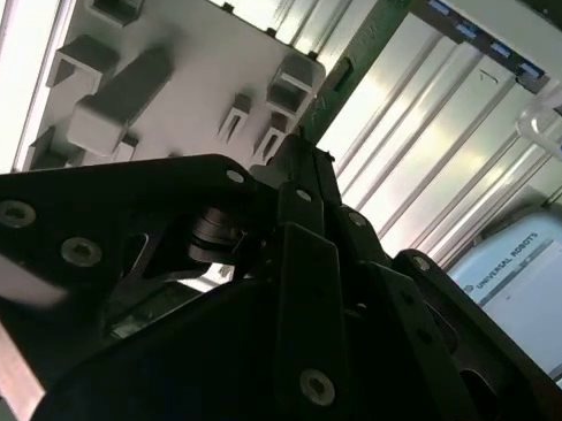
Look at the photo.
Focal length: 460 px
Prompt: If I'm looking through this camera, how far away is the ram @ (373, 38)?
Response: 160 millimeters or so.

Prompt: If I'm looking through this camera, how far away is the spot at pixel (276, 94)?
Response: 369 millimeters or so.

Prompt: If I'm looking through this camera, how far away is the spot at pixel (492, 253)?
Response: 447 millimeters or so.

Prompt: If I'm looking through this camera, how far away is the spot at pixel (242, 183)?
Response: 115 millimeters or so.

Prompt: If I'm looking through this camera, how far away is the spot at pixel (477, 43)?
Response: 361 millimeters or so.

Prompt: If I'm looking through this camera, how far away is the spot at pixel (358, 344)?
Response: 90 millimeters or so.

